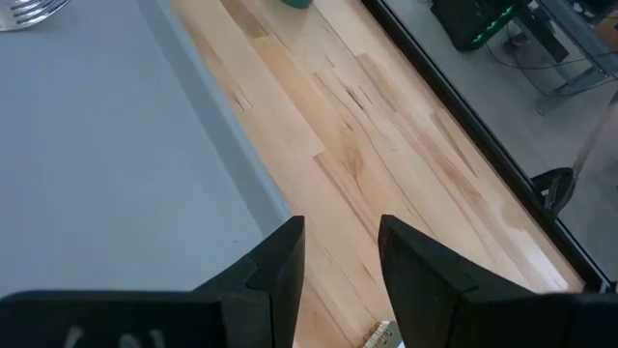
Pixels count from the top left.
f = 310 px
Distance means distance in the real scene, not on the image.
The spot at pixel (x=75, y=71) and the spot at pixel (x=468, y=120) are 46cm apart.
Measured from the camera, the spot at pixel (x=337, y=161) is 33cm away.
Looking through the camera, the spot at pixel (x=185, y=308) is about 3cm away.
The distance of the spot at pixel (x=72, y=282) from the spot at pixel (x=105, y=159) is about 9cm.
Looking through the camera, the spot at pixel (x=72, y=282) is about 19cm away.
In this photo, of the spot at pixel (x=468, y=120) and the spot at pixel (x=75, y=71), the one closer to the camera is the spot at pixel (x=75, y=71).
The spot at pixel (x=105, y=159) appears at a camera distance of 23cm.
